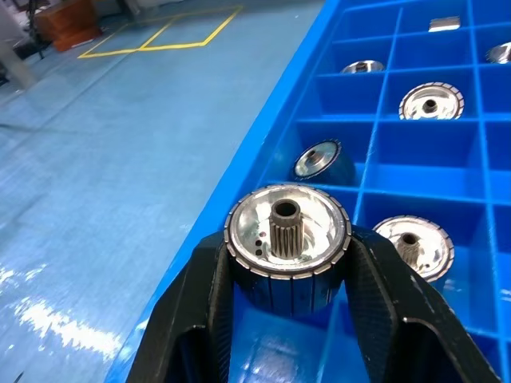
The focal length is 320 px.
depth of the metal roller at (x=287, y=235)
Answer in metres. Digits only.
Answer:
0.086
What depth does the camera see the spot at pixel (x=336, y=256) at in metres? Digits only.
Answer:
0.085
Which sits further from the lens, the spot at pixel (x=39, y=189) or the spot at pixel (x=4, y=287)?
Answer:
spot at pixel (x=39, y=189)
From the camera's point of view, is the spot at pixel (x=495, y=121) or the spot at pixel (x=483, y=69) farther away?
Answer:
spot at pixel (x=483, y=69)
